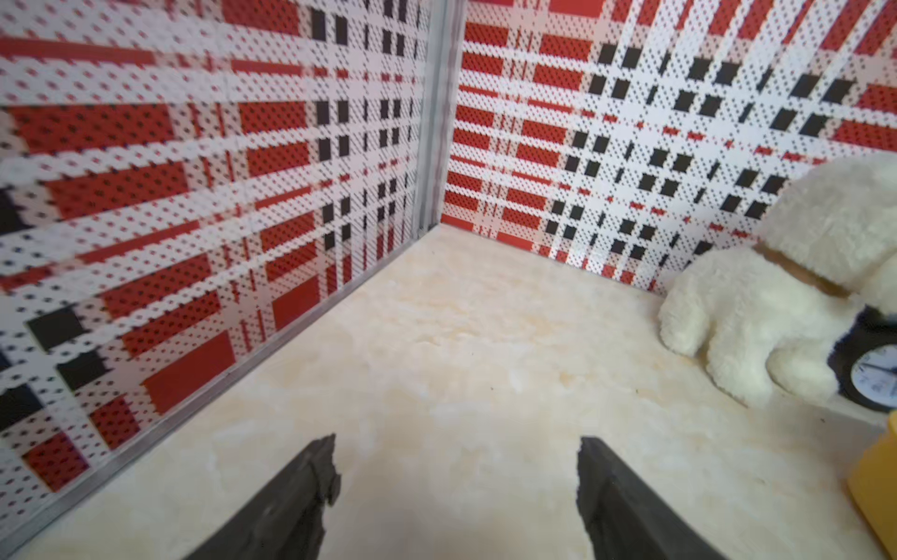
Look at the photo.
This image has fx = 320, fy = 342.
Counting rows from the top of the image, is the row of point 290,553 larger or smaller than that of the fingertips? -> Larger.
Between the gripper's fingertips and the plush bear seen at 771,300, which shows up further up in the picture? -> The plush bear seen at 771,300.
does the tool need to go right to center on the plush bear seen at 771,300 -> Yes.
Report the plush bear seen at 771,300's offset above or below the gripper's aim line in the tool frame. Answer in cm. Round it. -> Down by 6 centimeters.
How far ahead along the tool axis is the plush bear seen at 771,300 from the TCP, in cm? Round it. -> 19 centimeters.
